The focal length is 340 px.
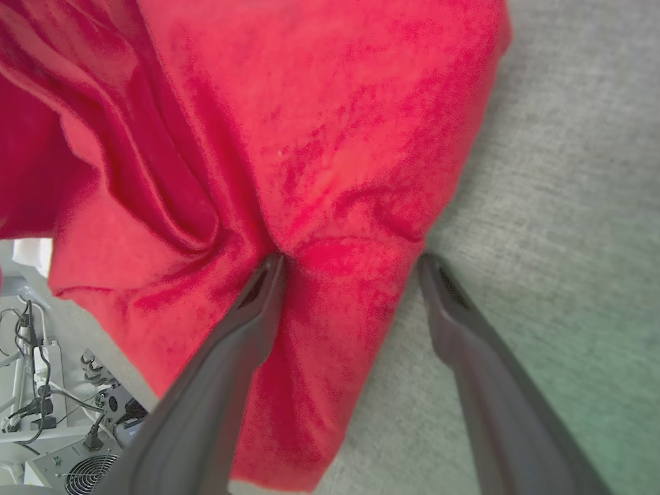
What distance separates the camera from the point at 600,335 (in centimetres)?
7.1

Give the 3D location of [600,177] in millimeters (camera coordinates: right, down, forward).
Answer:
(59, -15, 69)

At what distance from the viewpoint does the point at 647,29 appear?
0.204 feet

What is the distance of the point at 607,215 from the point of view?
0.069 m

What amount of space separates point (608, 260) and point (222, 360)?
0.283 feet

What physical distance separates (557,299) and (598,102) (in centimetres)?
4.5

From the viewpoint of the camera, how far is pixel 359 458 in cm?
11.1

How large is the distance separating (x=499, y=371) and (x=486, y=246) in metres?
0.031

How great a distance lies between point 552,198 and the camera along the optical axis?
0.074 m

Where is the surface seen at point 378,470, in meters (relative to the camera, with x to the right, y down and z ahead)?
(0.016, 0.073, 0.108)

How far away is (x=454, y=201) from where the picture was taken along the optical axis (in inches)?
3.32

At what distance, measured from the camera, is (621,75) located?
0.214 feet

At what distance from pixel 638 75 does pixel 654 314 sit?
0.051 metres

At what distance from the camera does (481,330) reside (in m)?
0.072

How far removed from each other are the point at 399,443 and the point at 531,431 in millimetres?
55

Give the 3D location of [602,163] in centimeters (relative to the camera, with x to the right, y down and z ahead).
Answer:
(5.9, -1.8, 6.8)

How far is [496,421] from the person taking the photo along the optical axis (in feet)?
0.199

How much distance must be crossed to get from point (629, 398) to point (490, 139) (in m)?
0.068
